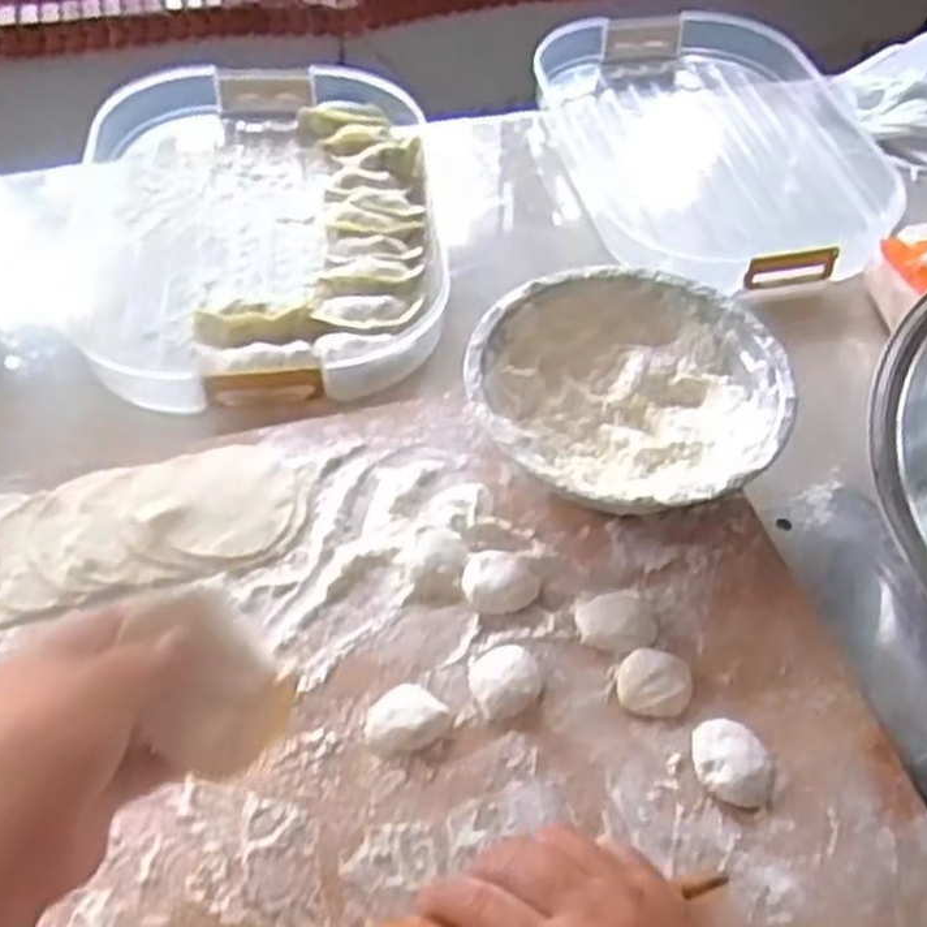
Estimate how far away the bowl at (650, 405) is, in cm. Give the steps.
Edges: (465, 395), (797, 395)
Real span ≈ 17.5 cm
Apparent span = 797 - 465 = 332 px
Focal length ≈ 1030 px
Depth = focal length * real span / apparent span = 1030 * 17.5 / 332 = 54.3 cm
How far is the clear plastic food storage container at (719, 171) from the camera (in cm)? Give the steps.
Edges: (556, 155), (885, 155)
Real span ≈ 24.7 cm
Apparent span = 885 - 556 = 329 px
Depth = focal length * real span / apparent span = 1030 * 24.7 / 329 = 77.3 cm
